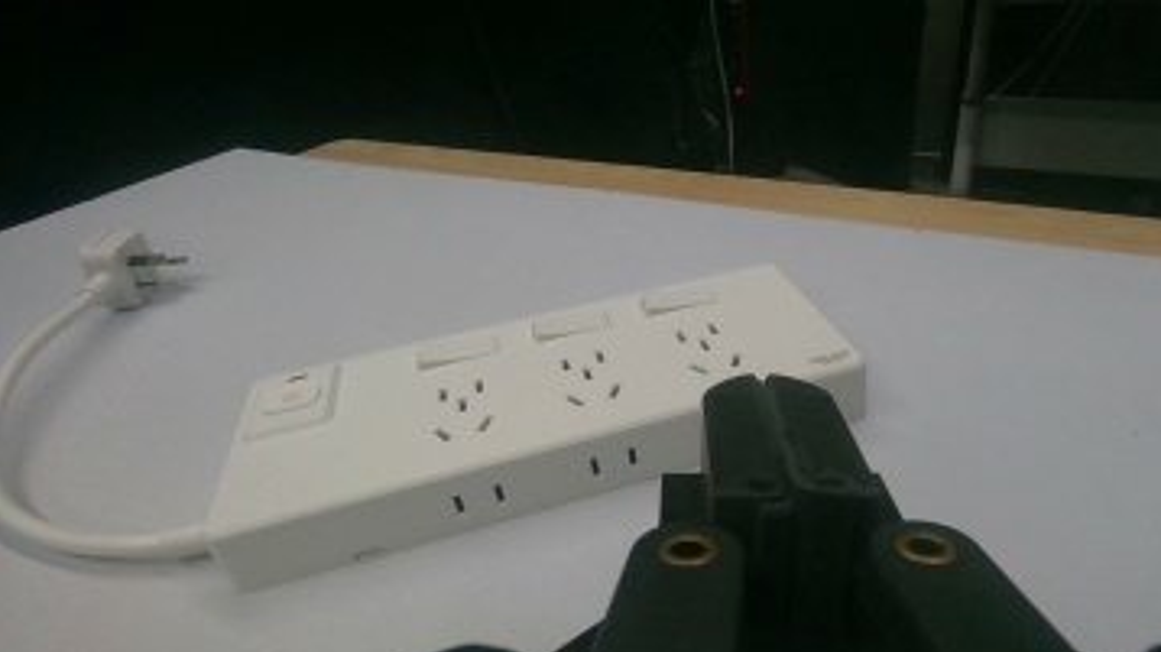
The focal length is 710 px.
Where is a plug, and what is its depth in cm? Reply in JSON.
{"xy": [118, 254], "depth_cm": 36.8}
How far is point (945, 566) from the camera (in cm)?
6.8
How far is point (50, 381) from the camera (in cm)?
32.7
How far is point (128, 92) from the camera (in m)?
0.84
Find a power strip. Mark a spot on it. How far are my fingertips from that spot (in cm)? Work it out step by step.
Where the fingertips would meet: at (739, 430), depth ≈ 11.2 cm
Power strip: at (533, 416), depth ≈ 23.6 cm
Forward = object depth - fingertip depth = 23.6 - 11.2 = 12.4 cm
Right of the fingertips ≈ -5.9 cm
Down from the fingertips ≈ 0.3 cm
Total distance = sqrt(forward^2 + right^2 + down^2) = sqrt(12.4^2 + (-5.9)^2 + 0.3^2) = 13.7 cm
